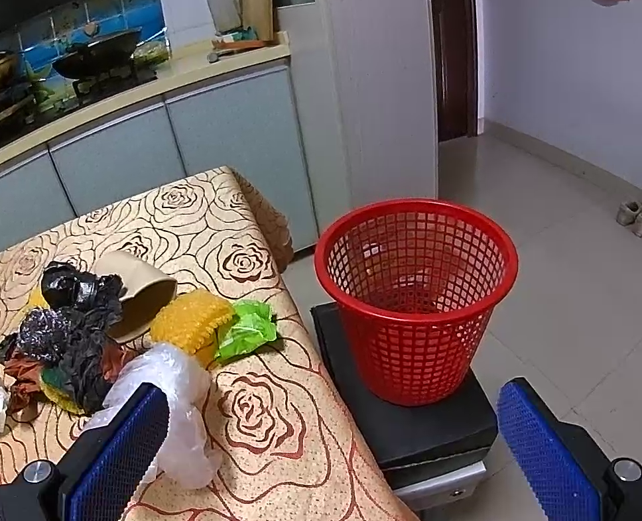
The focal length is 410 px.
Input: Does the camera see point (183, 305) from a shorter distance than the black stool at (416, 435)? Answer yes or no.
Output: yes
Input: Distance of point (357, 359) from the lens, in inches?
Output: 17.9 in
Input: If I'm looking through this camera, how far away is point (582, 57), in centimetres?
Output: 147.4 cm
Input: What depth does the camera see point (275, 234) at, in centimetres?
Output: 76.0 cm
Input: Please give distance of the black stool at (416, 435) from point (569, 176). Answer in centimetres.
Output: 190.1 cm
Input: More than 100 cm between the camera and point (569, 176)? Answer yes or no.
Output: yes
